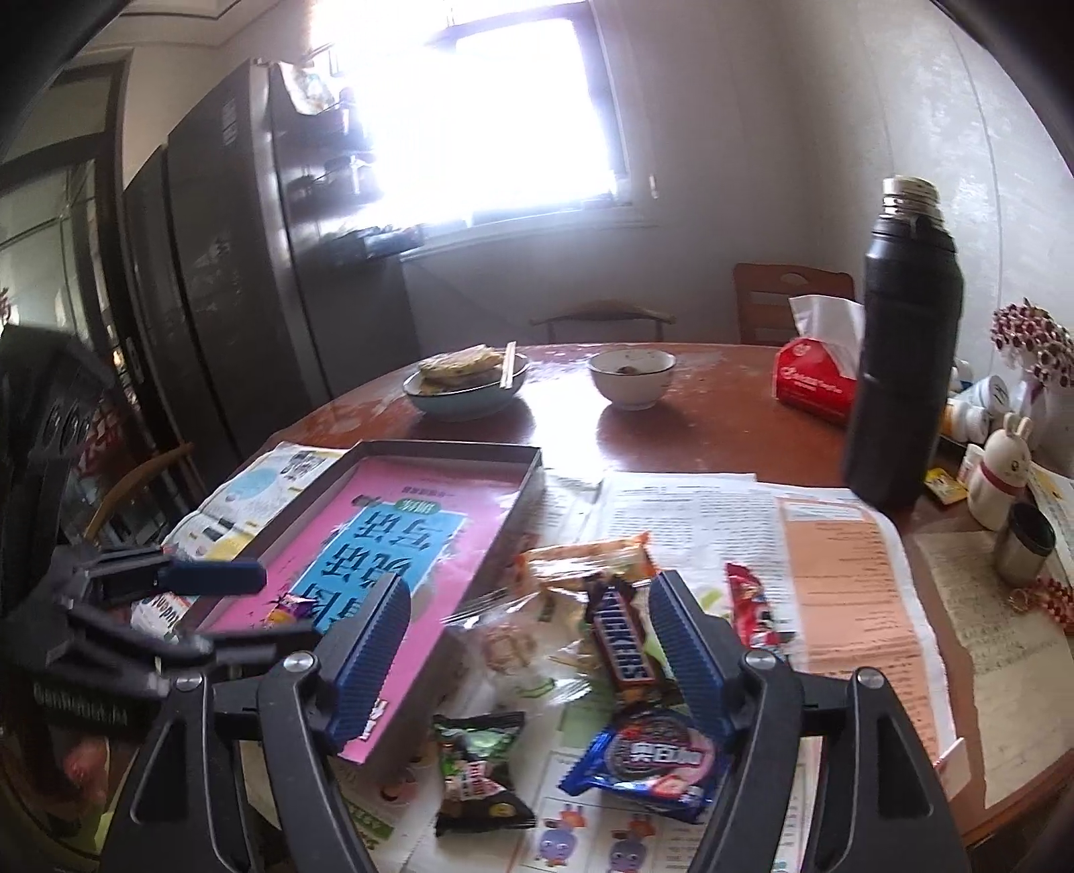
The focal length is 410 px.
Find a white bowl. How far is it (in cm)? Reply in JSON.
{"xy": [631, 377], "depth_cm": 46.3}
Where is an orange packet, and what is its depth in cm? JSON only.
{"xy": [591, 555], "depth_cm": 27.4}
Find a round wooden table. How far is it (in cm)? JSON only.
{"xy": [725, 430], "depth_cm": 43.9}
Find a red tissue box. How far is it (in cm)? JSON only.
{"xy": [813, 380], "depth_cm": 41.5}
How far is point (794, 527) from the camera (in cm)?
28.0
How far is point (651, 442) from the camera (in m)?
0.44
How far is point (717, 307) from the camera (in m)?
1.20
